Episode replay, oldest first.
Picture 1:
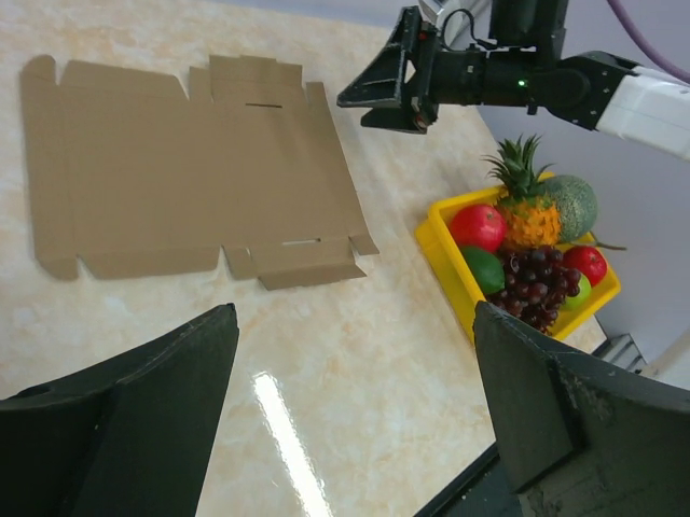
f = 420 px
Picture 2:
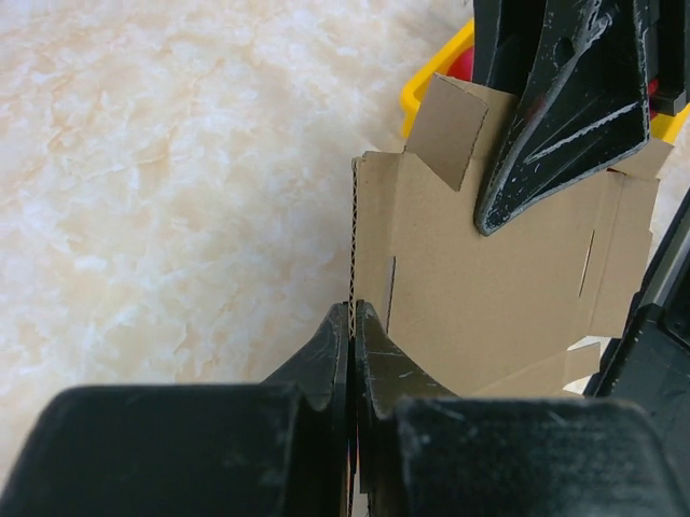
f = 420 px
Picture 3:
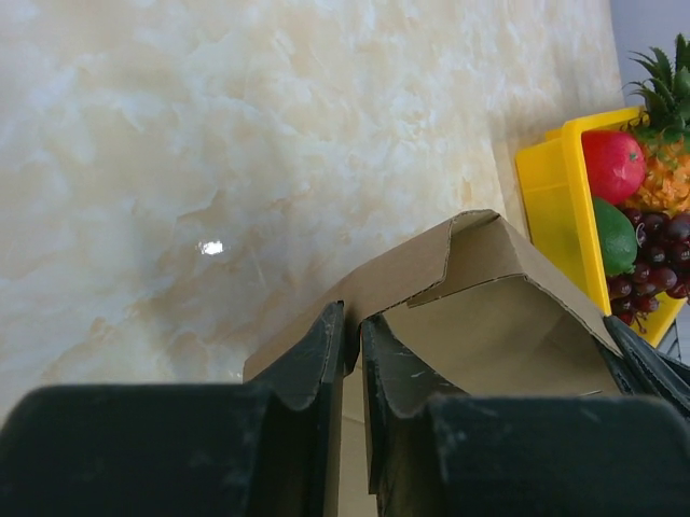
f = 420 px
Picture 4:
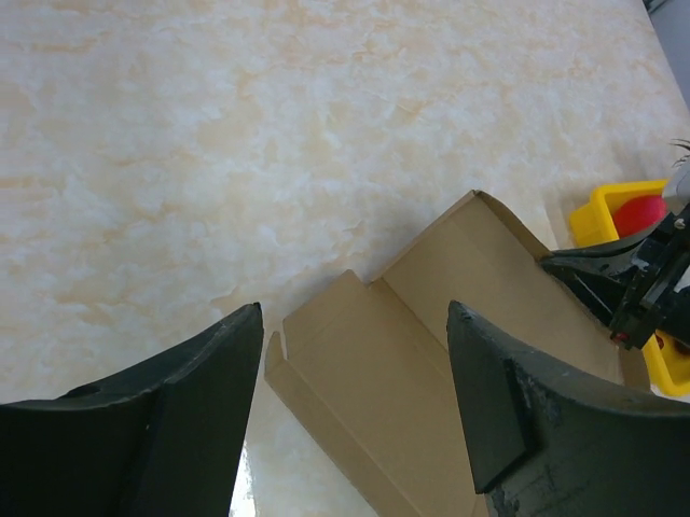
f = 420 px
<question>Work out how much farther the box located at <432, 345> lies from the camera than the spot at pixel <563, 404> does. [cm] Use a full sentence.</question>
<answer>Relative to the camera, the box located at <432, 345> is deeper than the spot at pixel <563, 404> by 36.1 cm.</answer>
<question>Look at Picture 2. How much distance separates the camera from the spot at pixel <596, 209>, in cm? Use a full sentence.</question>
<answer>The range from the camera to the spot at pixel <596, 209> is 26.2 cm.</answer>
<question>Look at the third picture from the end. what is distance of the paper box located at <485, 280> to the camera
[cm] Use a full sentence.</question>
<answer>The picture puts the paper box located at <485, 280> at a depth of 20.8 cm.</answer>
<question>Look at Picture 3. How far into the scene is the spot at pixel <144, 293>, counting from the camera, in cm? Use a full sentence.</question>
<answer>From where the picture was taken, the spot at pixel <144, 293> is about 18.4 cm away.</answer>
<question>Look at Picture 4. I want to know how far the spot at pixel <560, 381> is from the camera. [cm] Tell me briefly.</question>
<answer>The depth of the spot at pixel <560, 381> is 7.9 cm.</answer>
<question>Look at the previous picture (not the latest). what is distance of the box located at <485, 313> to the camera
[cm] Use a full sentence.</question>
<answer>The range from the camera to the box located at <485, 313> is 20.5 cm.</answer>
